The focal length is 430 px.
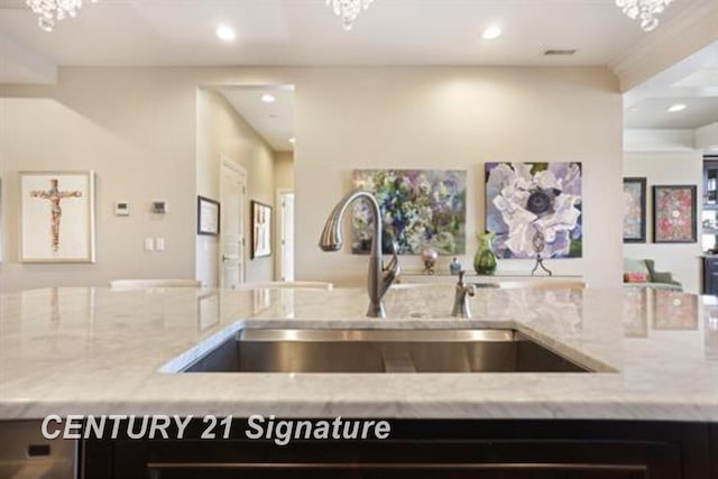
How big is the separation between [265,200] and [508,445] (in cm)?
699

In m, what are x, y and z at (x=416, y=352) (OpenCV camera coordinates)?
(0.16, 0.31, 1.18)

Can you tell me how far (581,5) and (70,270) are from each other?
16.2 feet

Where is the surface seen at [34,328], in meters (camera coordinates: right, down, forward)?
(-0.78, 0.21, 1.04)

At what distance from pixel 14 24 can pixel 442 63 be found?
359 cm

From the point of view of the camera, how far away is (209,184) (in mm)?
4543

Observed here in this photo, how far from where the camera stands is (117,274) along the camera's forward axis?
13.7 feet

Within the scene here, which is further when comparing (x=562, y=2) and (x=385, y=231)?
(x=385, y=231)

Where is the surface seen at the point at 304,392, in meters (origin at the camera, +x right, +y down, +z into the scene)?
(-0.08, 0.21, 0.60)

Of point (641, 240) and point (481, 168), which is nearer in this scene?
point (481, 168)

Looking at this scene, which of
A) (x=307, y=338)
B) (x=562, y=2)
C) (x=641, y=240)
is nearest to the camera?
(x=307, y=338)

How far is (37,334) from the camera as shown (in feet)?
3.15

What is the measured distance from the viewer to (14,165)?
412 cm

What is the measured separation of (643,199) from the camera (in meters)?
7.39

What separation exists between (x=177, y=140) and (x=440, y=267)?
2830 millimetres

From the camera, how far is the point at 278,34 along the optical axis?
353 cm

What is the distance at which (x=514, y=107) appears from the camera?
4223 millimetres

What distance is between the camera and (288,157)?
27.1 ft

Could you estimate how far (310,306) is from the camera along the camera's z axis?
1418 mm

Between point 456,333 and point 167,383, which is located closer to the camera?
point 167,383

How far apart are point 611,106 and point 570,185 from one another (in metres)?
0.88

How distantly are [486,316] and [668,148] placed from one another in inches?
307

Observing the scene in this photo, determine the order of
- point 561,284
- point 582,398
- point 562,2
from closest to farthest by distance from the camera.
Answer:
point 582,398
point 561,284
point 562,2
